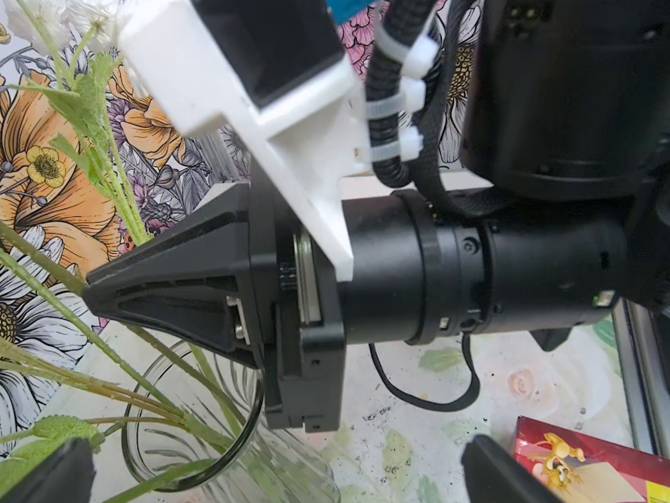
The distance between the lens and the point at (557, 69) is 11 cm.
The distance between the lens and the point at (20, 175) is 51 cm.
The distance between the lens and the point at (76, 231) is 59 cm.
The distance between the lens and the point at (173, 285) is 14 cm.
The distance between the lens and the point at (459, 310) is 15 cm.
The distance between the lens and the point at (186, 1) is 8 cm.
